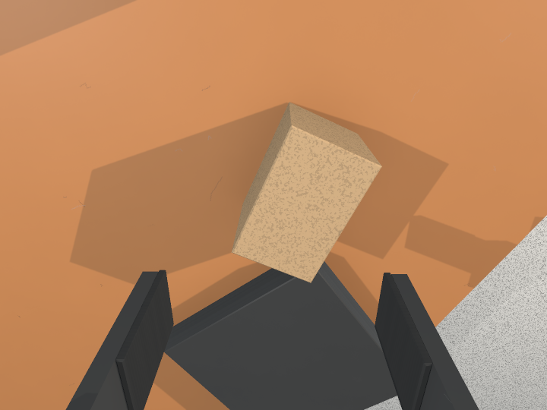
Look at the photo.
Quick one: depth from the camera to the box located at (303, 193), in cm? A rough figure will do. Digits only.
20
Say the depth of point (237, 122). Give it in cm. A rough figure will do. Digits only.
25
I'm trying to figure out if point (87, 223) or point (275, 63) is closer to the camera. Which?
point (275, 63)
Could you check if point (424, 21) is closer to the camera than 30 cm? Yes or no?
yes
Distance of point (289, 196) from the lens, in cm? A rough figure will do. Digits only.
20
